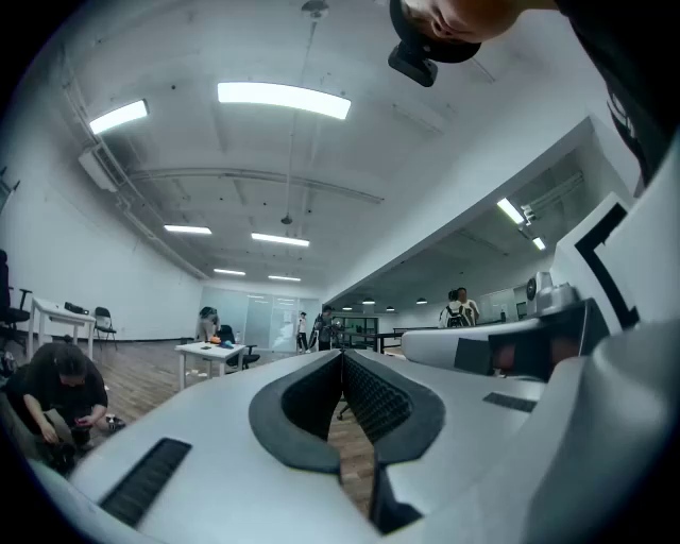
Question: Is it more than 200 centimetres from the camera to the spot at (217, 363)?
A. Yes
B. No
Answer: A

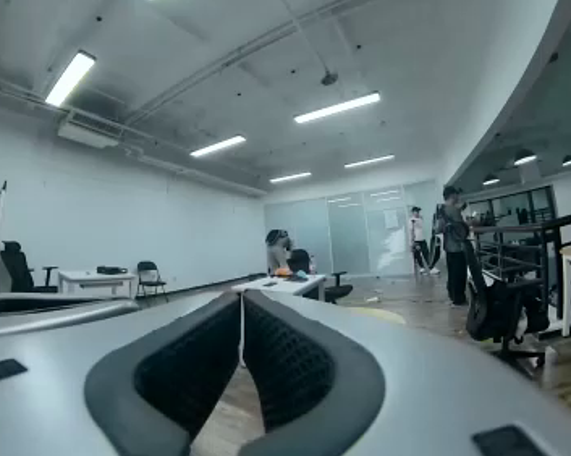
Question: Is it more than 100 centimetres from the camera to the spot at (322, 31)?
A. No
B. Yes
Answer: B

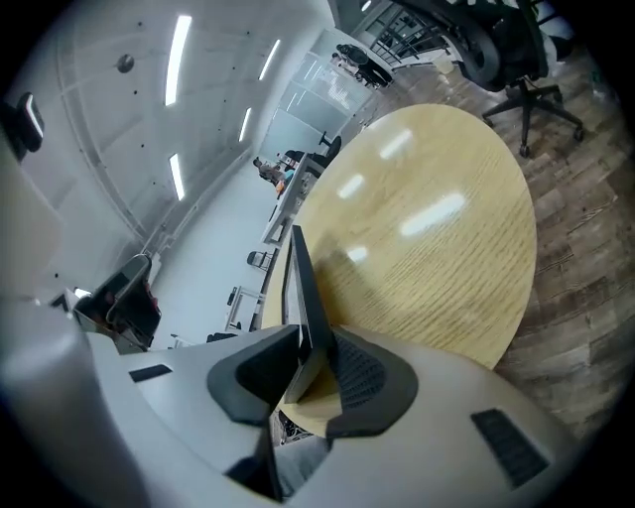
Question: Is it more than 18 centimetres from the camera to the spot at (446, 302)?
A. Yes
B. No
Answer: B

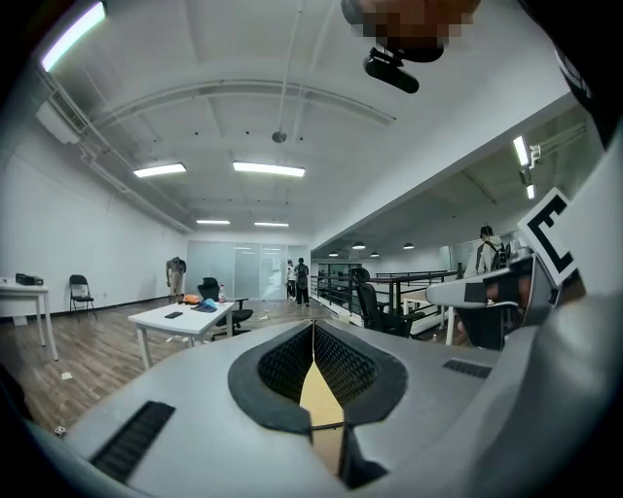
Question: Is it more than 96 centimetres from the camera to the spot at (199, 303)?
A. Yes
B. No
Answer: A

